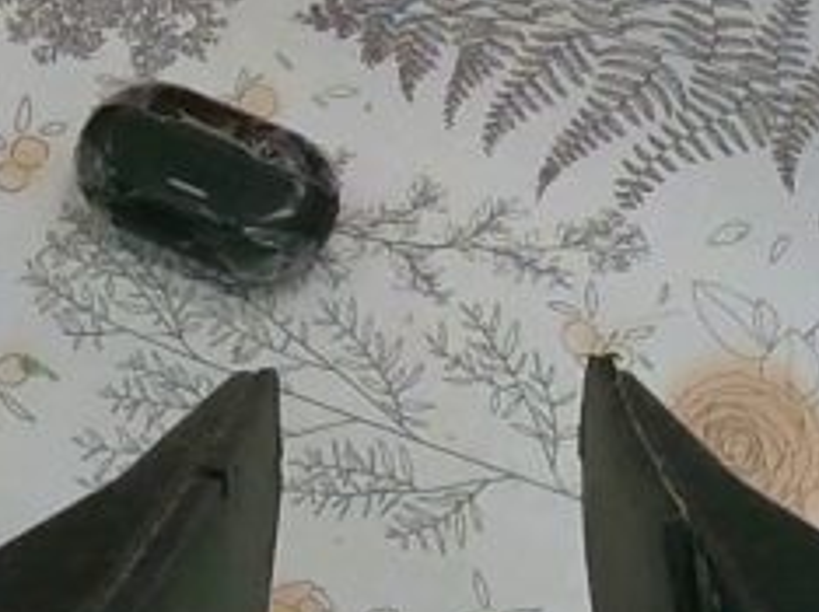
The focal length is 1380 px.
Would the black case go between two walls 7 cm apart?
Yes
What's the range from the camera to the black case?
33.0 cm
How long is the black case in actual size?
6.4 cm
